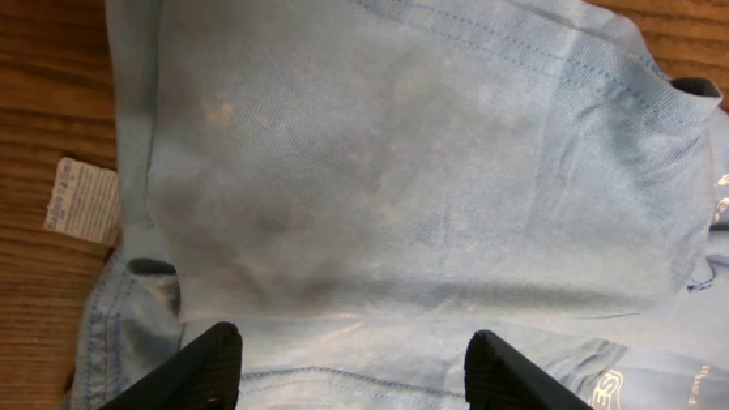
The left/right displacement of the small pale tag relative to the tool tip is 0.087m to the left.
